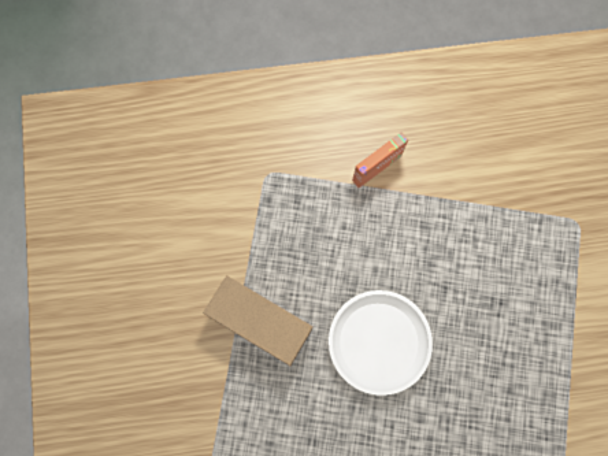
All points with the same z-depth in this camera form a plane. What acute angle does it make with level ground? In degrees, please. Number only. 15
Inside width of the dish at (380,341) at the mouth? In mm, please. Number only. 120
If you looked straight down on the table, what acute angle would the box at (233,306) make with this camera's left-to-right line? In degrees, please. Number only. 31
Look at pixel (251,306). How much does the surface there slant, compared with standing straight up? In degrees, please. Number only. 90
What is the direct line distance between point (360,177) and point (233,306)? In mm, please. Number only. 229
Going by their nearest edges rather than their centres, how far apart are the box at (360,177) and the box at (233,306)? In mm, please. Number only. 194
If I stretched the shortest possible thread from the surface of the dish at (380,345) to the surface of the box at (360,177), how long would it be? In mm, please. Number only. 143
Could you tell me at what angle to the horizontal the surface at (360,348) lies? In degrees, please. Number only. 0
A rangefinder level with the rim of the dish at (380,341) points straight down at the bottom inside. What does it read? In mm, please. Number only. 15
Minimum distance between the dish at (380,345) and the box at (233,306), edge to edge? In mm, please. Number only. 22
